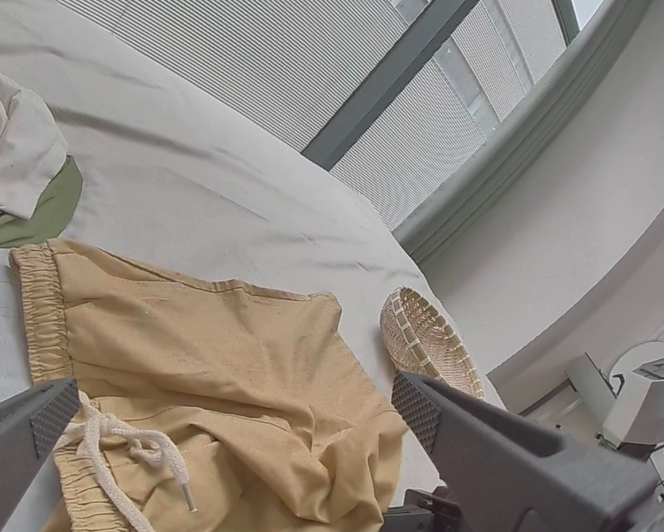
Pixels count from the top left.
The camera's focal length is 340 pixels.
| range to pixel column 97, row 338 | 0.19 meters. |
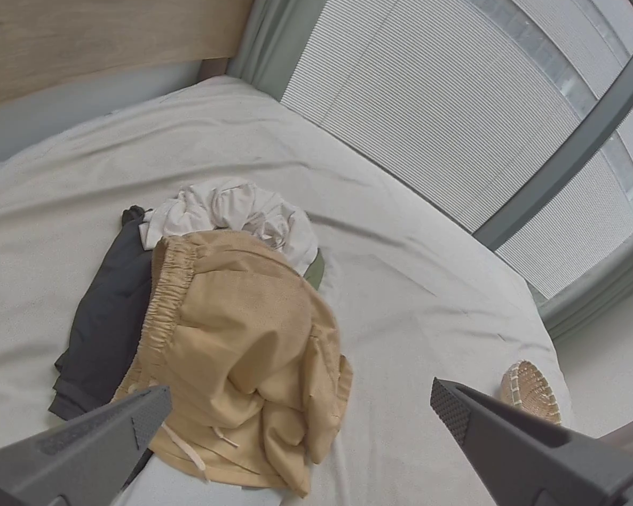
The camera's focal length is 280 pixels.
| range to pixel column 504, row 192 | 1.36 meters. |
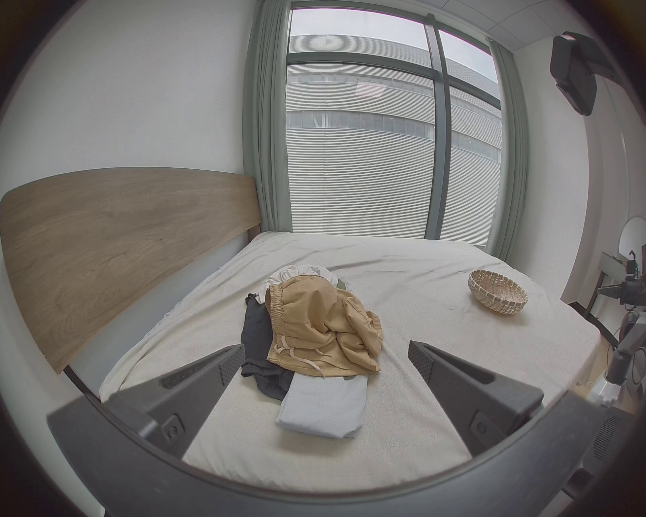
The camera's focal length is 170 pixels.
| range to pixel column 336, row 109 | 1.21 meters. |
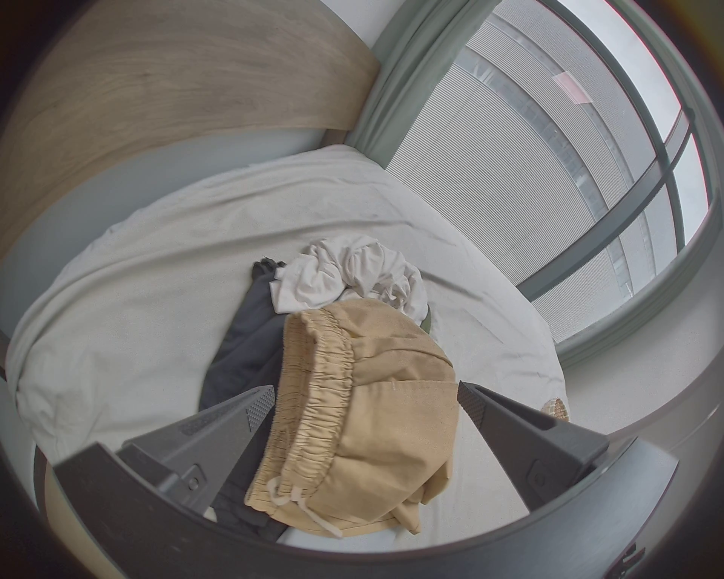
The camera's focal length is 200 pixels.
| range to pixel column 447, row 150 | 0.88 meters. |
